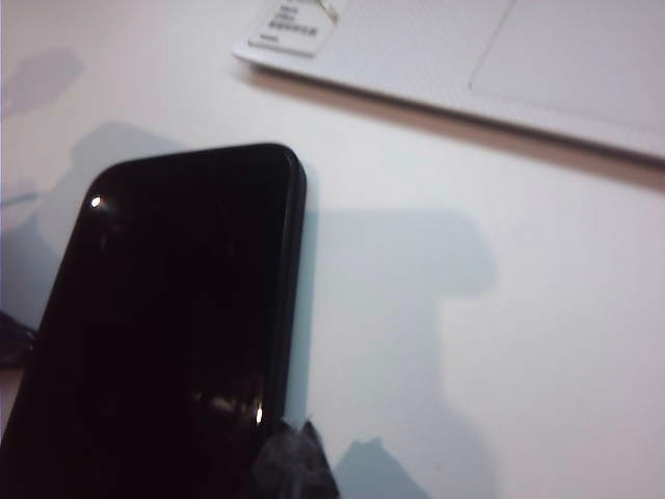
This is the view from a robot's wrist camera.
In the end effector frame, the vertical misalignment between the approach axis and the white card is 2.3 inches up.
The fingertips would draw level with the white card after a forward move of 5.2 inches.
